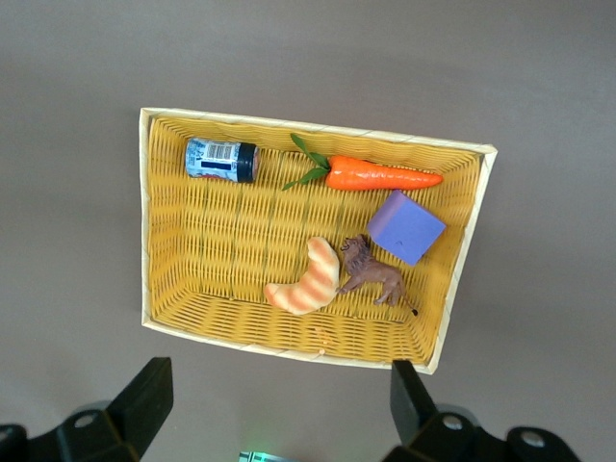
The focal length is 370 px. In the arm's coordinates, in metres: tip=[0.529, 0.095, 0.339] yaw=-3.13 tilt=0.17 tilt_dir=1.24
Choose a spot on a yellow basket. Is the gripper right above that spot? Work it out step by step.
Yellow basket: pixel (149, 231)
Going straight down, the gripper lands at: (314, 207)
Error right in the picture ≈ -0.195 m
Error up in the picture ≈ -0.018 m
Picture right, in the arm's axes = (cos(yaw), sin(yaw)) = (cos(-3.13), sin(-3.13)) = (-1.000, -0.012)
Picture up, in the arm's axes = (-sin(yaw), cos(yaw)) = (0.012, -1.000)
Move = error right * picture right + error up * picture up = -0.195 * (-1.000, -0.012) + (-0.018) * (0.012, -1.000) = (0.195, 0.020) m
Target = tip + move = (0.529, 0.095) + (0.195, 0.020) = (0.724, 0.115) m
Distance to move = sqrt(0.195^2 + 0.020^2) = 0.196 m
Lined up (within 0.02 m)? 0.196 >= 0.02, so no
